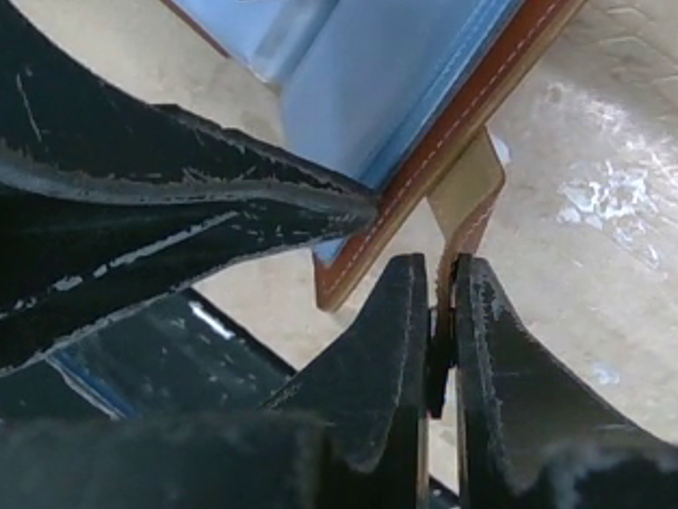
Depth-wise, which is further back, the spot at pixel (35,373) or the spot at pixel (230,180)?
Answer: spot at pixel (35,373)
Depth reading at the spot at pixel (237,258) (cm)? Leave out the unit.
Answer: 16.9
Compute the depth of the spot at pixel (46,87) in camera coordinates. In cm, please. Leave out the unit.
Answer: 9.8
Range to the spot at pixel (596,250) (cm)? Leave out the unit.
Answer: 22.2
Estimate depth: the spot at pixel (105,349). In cm, please. Leave out the unit.
Answer: 32.6
Range to the spot at pixel (72,224) (cm)? Leave out the unit.
Answer: 13.7
Using depth, how far is the spot at pixel (35,373) from the spot at pixel (237,258) (cm)? Leave out the unit.
Answer: 20.3
